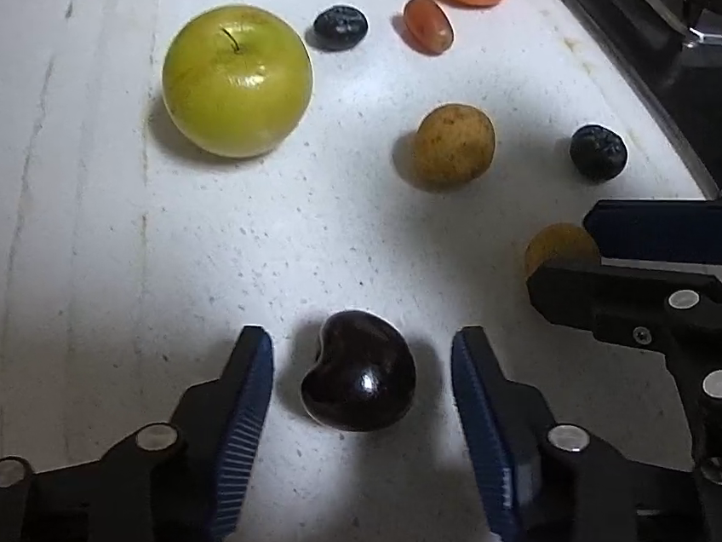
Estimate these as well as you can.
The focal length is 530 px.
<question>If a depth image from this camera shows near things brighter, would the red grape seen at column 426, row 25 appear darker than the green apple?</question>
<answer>yes</answer>
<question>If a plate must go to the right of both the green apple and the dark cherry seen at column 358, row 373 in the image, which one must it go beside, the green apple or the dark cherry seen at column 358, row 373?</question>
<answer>the dark cherry</answer>
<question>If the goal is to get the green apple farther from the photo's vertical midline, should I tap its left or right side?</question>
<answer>right</answer>
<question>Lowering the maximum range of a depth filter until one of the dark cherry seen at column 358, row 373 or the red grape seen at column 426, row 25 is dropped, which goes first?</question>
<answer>the red grape</answer>
